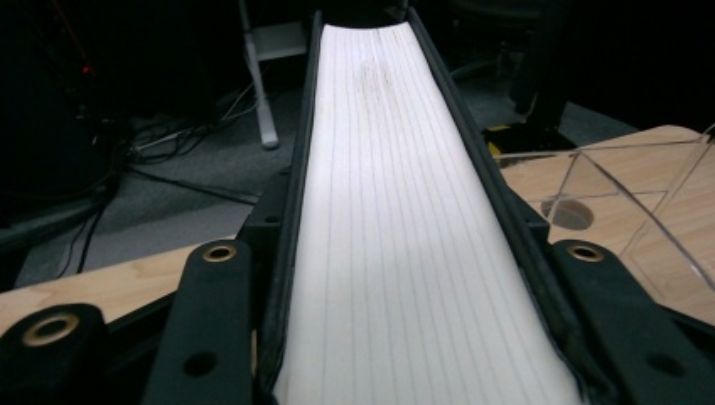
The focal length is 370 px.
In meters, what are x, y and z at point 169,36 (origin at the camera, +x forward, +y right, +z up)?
(1.336, -0.687, 0.611)

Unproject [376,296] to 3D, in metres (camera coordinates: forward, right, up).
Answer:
(0.072, 0.004, -0.019)

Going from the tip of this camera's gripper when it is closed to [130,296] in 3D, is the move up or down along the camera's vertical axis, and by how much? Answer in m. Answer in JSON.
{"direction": "down", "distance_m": 0.071}

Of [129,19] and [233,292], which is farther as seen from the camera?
[129,19]

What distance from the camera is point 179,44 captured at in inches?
53.05

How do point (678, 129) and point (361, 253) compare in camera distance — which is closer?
point (361, 253)

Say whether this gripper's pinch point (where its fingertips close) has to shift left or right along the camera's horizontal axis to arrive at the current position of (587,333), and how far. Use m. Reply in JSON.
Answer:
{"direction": "right", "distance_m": 0.026}

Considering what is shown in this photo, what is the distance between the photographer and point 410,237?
3.24 inches

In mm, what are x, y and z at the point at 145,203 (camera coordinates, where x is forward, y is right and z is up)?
(1349, -779, -5)

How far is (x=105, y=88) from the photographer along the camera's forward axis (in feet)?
5.19

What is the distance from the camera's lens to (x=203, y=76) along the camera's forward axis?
1.42 m

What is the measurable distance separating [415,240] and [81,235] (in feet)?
4.91

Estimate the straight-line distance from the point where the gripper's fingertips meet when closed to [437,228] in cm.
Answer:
3.0

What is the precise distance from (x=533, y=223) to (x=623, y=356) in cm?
3.2

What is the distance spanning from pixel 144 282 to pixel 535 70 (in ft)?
4.55

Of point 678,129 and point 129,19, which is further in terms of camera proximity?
point 129,19

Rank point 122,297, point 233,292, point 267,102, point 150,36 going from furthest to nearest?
1. point 267,102
2. point 150,36
3. point 122,297
4. point 233,292

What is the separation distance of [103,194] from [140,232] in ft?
0.82

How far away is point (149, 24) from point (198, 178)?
587 millimetres

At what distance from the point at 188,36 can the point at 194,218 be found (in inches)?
25.90

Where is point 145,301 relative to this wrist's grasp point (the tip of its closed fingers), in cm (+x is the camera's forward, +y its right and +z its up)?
(18.2, -18.1, -7.4)

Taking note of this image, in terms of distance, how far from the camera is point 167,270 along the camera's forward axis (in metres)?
0.32

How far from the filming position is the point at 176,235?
1.23m

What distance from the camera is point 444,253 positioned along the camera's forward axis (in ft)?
0.26

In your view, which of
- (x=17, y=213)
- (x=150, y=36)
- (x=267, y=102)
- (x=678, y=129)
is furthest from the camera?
(x=267, y=102)

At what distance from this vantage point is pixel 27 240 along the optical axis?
1.20m

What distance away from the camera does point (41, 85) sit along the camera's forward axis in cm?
106.7
